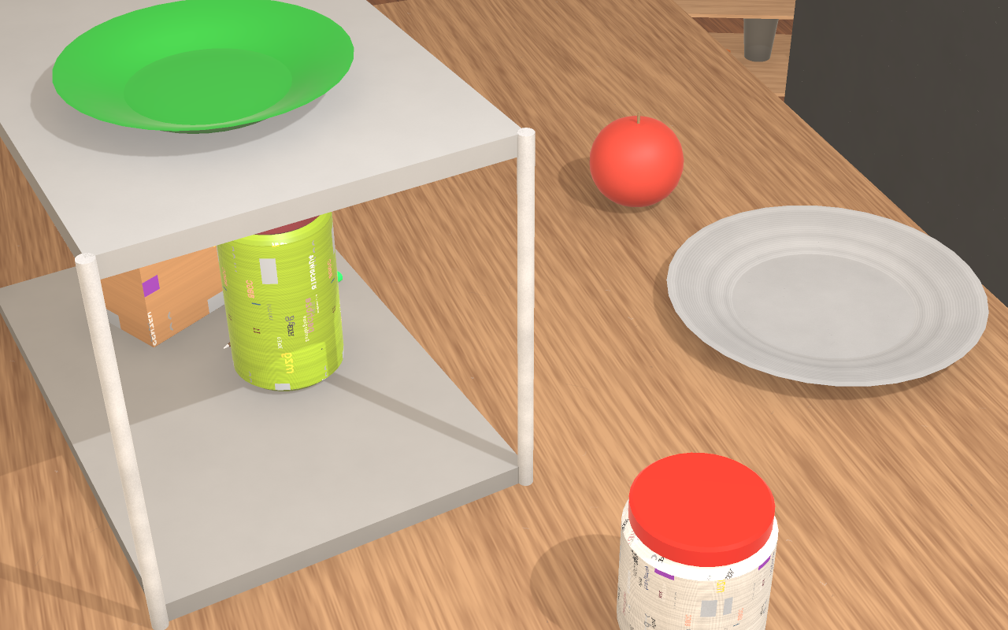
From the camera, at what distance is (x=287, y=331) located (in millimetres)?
1018

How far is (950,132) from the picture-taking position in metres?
1.566

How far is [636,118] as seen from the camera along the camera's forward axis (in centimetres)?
125.6

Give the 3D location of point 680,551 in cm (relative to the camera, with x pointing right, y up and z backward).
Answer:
(9.5, -12.8, -81.0)

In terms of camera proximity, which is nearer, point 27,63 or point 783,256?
point 27,63

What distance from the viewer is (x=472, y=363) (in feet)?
3.622

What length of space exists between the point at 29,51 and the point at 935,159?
1.012 meters

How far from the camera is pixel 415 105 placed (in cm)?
87.1

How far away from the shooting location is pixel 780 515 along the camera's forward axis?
971 mm

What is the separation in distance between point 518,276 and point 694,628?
230 mm

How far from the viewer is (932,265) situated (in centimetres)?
118.0

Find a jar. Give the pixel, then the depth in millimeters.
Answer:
[283,305], 1005 millimeters

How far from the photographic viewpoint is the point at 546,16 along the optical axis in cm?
159.5

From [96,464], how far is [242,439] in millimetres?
97

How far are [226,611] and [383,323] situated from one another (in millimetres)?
287

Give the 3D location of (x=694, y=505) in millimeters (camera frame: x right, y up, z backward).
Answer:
(106, -106, -833)

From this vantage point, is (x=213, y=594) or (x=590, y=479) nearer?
(x=213, y=594)

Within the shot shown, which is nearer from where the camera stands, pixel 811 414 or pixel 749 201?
pixel 811 414
